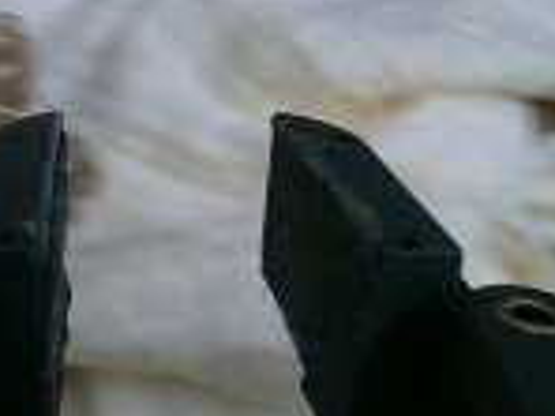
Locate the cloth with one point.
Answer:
(354, 20)

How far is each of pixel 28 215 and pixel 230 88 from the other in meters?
0.144

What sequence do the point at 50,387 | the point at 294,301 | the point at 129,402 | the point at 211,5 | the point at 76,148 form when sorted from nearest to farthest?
1. the point at 50,387
2. the point at 294,301
3. the point at 129,402
4. the point at 76,148
5. the point at 211,5

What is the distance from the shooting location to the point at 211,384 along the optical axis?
0.179 meters

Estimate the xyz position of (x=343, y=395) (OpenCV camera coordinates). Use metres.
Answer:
(0.006, 0.018, 0.084)

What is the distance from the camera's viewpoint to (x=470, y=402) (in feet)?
0.245

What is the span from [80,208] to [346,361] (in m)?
0.120

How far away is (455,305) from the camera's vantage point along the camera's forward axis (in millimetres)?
79

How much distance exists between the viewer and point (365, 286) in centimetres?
8.0

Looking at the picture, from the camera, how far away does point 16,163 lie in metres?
0.089

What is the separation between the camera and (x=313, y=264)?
0.302 feet

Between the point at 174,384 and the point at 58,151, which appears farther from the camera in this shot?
the point at 174,384

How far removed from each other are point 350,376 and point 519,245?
121 millimetres

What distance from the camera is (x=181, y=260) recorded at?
0.621 feet

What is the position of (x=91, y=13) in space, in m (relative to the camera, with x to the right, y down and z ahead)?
(-0.052, -0.055, 0.222)

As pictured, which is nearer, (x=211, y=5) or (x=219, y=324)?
(x=219, y=324)

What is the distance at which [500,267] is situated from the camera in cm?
19.0

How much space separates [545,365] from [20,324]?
4.4 cm
